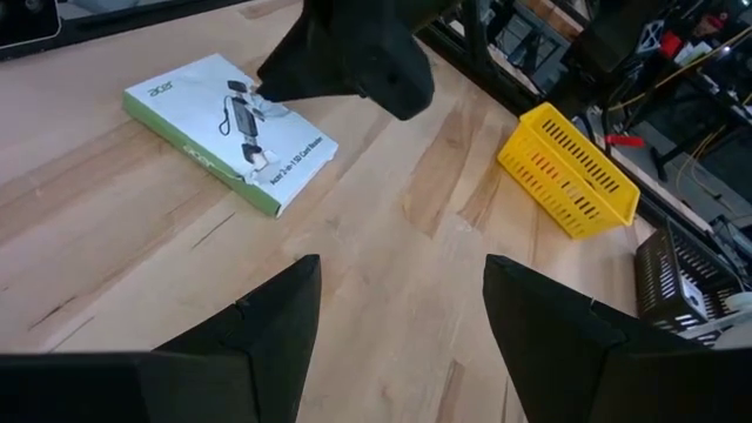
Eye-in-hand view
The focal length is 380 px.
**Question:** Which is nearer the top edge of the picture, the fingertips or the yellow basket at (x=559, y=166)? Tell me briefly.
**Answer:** The yellow basket at (x=559, y=166) is nearer the top of the picture than the fingertips.

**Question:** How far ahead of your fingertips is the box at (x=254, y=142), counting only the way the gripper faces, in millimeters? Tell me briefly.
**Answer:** About 149 mm along the axis.

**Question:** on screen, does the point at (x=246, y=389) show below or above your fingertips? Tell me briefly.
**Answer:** In the photo, the point at (x=246, y=389) is below the fingertips.

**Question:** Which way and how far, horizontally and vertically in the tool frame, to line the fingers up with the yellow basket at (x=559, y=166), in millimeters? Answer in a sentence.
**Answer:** Shift 178 mm right and 39 mm down.

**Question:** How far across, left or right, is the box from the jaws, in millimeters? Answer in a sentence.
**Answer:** That's 88 mm left.

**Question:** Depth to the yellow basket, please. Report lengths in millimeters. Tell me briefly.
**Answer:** Looks like 388 mm.

